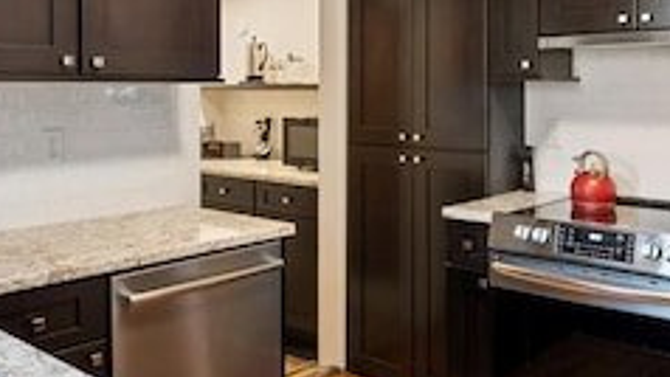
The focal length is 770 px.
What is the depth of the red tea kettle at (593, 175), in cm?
295.3
